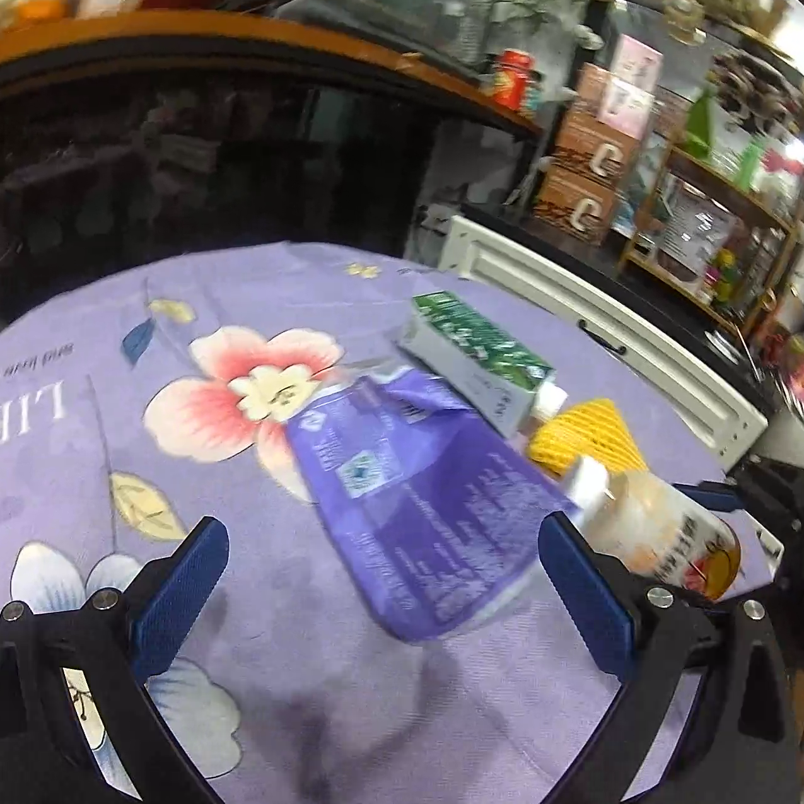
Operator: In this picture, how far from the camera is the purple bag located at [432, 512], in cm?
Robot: 18.3 centimeters.
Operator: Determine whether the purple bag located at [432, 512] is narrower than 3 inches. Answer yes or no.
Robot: No.
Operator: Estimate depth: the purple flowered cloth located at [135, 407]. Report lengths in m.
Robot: 0.209 meters.
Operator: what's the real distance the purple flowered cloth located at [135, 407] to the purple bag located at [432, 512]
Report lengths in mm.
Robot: 190 millimeters.
